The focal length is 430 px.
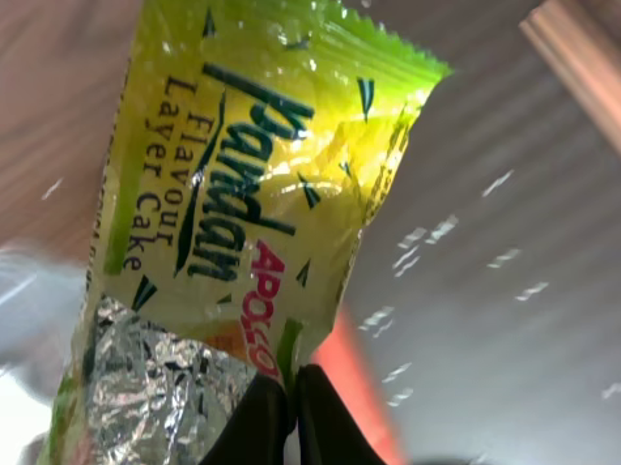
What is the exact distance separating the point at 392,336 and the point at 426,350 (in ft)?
0.07

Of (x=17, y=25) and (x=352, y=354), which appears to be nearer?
(x=352, y=354)

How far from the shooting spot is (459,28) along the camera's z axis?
0.828ft

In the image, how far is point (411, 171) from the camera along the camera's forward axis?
0.25 meters

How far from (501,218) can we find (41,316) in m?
0.29

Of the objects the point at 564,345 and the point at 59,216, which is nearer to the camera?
the point at 564,345

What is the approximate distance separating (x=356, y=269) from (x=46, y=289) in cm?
20.4

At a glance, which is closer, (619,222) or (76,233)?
(619,222)

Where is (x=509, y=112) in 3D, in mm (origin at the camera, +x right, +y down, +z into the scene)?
(113, -68, 246)

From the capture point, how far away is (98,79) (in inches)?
11.04

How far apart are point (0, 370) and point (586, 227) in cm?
37.4

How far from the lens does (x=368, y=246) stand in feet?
0.82

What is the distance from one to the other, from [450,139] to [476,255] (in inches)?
2.69

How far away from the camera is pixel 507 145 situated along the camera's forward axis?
9.66 inches

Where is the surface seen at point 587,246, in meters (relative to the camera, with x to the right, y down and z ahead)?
(0.151, 0.008, 0.238)

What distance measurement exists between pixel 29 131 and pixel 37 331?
13.7 cm

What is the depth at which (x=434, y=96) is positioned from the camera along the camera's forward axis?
0.825 ft

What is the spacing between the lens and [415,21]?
0.838 ft

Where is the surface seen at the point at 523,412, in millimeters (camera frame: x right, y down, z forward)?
(117, 99, 236)

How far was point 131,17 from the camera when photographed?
0.28 metres

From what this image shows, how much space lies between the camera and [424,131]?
251 millimetres
